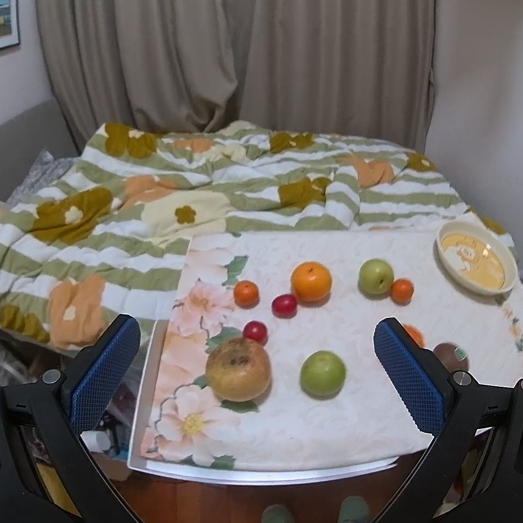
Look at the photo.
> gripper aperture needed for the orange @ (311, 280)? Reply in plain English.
Just about 5.7cm.
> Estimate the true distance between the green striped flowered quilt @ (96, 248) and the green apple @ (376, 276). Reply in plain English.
I'd say 76.7cm.
